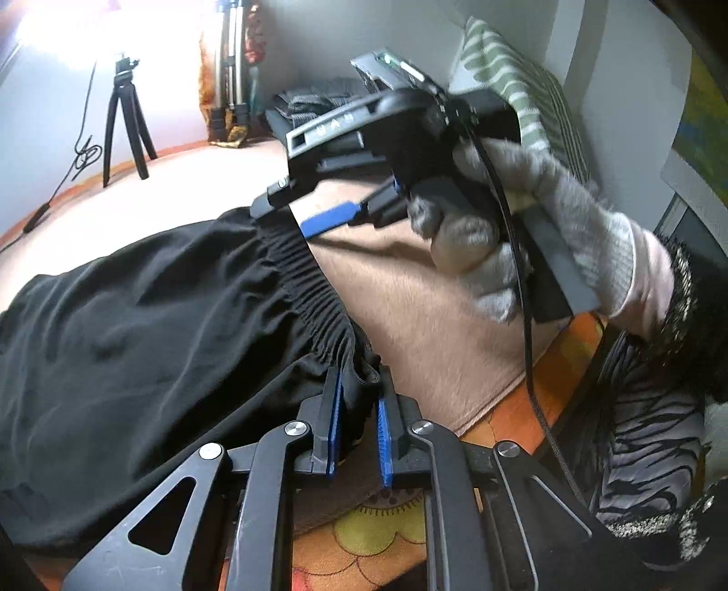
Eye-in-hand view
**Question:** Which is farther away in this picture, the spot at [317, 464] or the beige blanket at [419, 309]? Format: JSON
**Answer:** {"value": "beige blanket at [419, 309]"}

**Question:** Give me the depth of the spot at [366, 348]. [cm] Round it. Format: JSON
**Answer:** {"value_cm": 12}

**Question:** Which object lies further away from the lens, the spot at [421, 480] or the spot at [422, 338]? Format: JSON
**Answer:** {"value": "spot at [422, 338]"}

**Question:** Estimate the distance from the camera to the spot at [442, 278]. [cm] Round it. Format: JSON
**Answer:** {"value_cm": 22}

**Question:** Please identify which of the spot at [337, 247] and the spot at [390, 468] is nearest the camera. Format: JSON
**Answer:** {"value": "spot at [390, 468]"}

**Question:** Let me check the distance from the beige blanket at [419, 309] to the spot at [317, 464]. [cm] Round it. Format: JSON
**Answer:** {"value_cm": 14}

